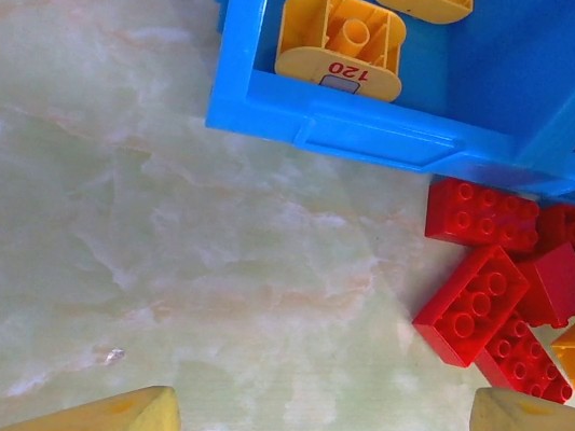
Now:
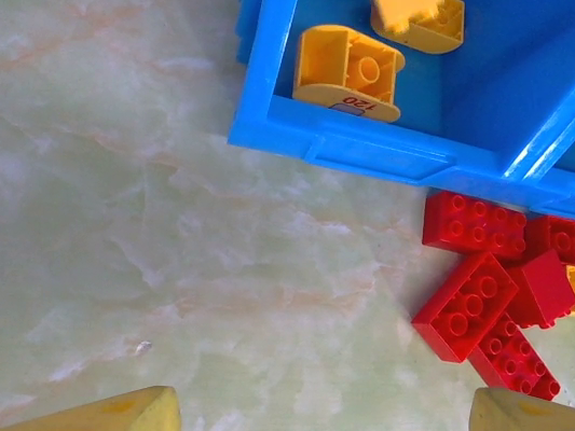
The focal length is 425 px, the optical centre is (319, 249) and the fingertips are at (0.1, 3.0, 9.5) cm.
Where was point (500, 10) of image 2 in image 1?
out of view
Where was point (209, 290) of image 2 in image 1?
[189, 291]
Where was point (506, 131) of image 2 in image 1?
[521, 112]
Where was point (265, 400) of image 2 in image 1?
[252, 410]
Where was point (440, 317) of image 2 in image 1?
[444, 317]
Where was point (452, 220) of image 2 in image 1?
[458, 210]
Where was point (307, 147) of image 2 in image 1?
[296, 130]
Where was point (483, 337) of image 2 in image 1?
[491, 339]
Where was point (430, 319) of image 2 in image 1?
[433, 319]
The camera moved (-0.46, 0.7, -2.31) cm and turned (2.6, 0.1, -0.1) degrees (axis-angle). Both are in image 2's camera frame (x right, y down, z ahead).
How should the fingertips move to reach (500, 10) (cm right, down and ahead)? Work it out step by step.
Match in image 1: out of view, so can't triangulate
Estimated depth ≈ 24.5 cm
Right of the camera ≈ 10.5 cm
Down from the camera ≈ -14.0 cm
From the fingertips = (right, down, depth) - fingertips = (10.5, -14.0, 24.5) - (0.1, 3.0, 9.5) = (10.4, -17.0, 15.0) cm
Between the fingers? no
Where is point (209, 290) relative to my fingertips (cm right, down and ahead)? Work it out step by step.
Match in image 1: (189, 291)
Lens distortion: small
Without the rotation = (189, 291) rotated by (-2.6, -0.1, 0.1) degrees = (187, 310)
Shift in x = 187 - 209 = -22 px
Pixels from centre = 187 - 319 = -132 px
Depth = (focal length * move right - pixels from centre * move ahead) / shift = (425 * (-0.46) - (-132) * (-2.31)) / (-22) = (-195.5 - 304.92) / (-22) = -500.42 / (-22) = 22.7 cm
Right of the camera = (x - centre x) * depth / focal length = (209 - 319) * 22.7 / 425 = -5.9 cm
Down from the camera = (y - centre y) * depth / focal length = (290 - 249) * 22.7 / 425 = 2.2 cm
From the fingertips = (right, down, depth) - fingertips = (-5.9, 2.2, 22.7) - (0.1, 3.0, 9.5) = (-6.0, -0.8, 13.2) cm
Between the fingers? no
